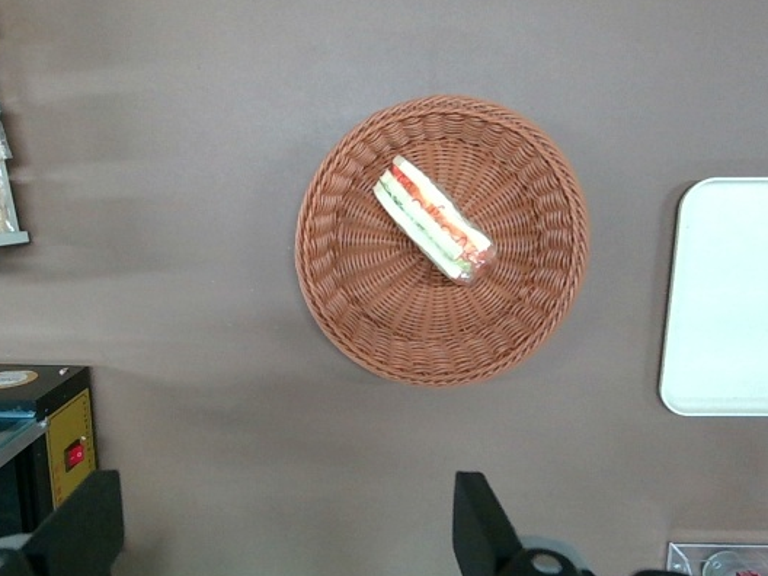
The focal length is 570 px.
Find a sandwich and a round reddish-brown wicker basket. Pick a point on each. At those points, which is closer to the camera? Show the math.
Sandwich: at (432, 220), depth ≈ 52.2 cm
Round reddish-brown wicker basket: at (345, 294), depth ≈ 61.9 cm
Depths: 52.2 < 61.9
Answer: sandwich
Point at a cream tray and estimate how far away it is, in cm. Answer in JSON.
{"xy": [739, 294], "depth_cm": 61.5}
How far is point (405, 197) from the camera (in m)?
0.55
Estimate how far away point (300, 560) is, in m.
0.70
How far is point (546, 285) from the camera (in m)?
0.59
